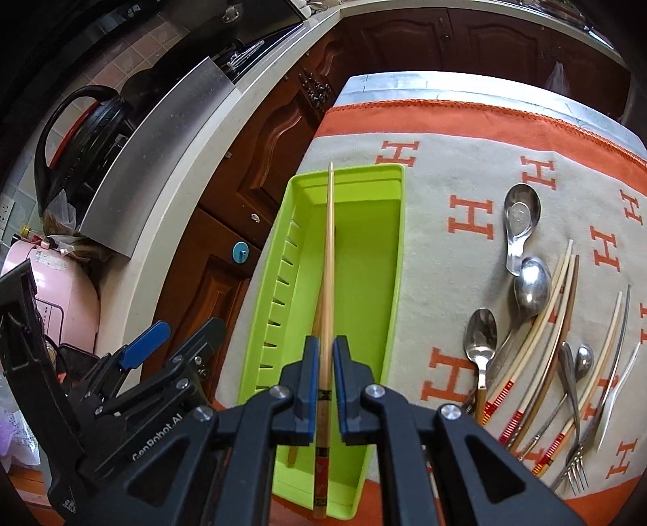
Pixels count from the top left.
The z-distance from the camera to the spot at column 308, row 157 is 31.5 centimetres.
Going straight from the spot at column 321, row 124 to the spot at column 373, row 413 covers 38.7 centimetres.
Seen from the camera, the spot at column 264, row 226 lies at a depth of 44.4 centimetres.
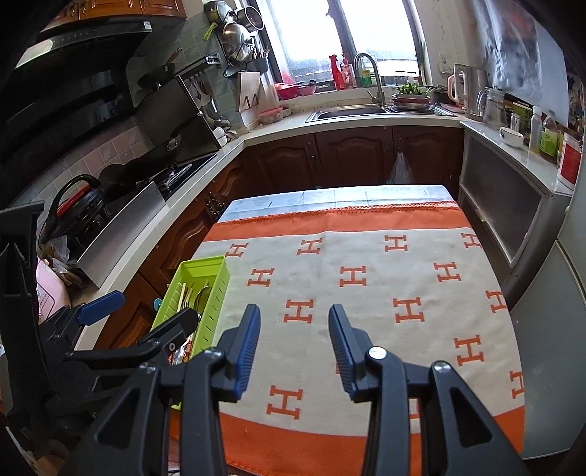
The z-distance from the camera to the spot at column 133, row 244 is 48.7 centimetres.
Going straight from the spot at column 361, row 208 to the spot at column 345, row 247 covers 13.5 centimetres.
Seen from the camera, the spot at column 427, row 198 lies at a depth of 49.1 centimetres.
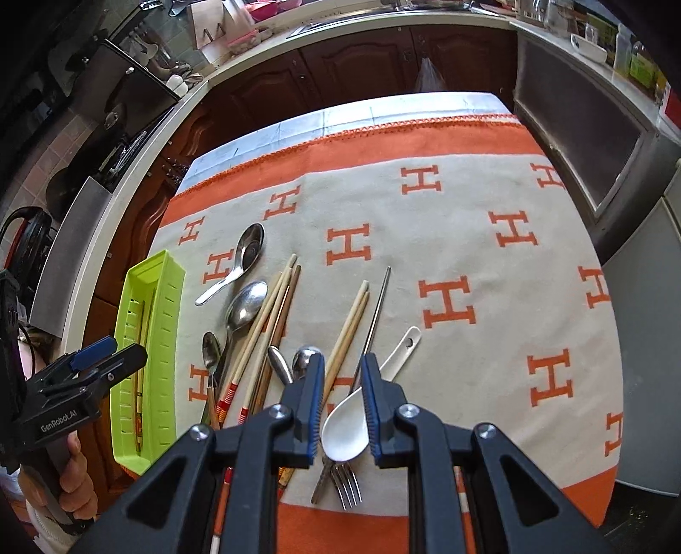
The z-distance from the camera to the spot at column 140, row 229 is 47.5 centimetres.
Going straight from the spot at column 364, row 133 to the spot at column 470, row 269 covers 25.6 centimetres.
Seen from the camera, the spot at column 469, row 299 lies at a depth of 20.8 centimetres.
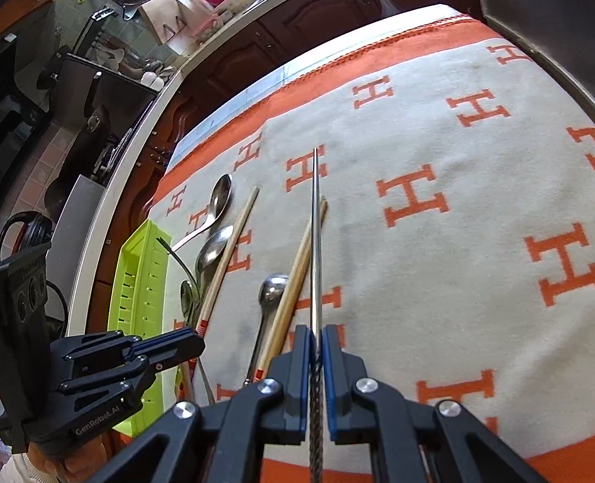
The z-distance from the camera to the spot at column 345, row 283 is 18.4 centimetres.
Going straight from the spot at column 191, row 371 to the spot at column 345, row 283 covers 18.5 centimetres.
Seen from the camera, the spot at column 354, row 87 lies at a depth of 27.5 centimetres.
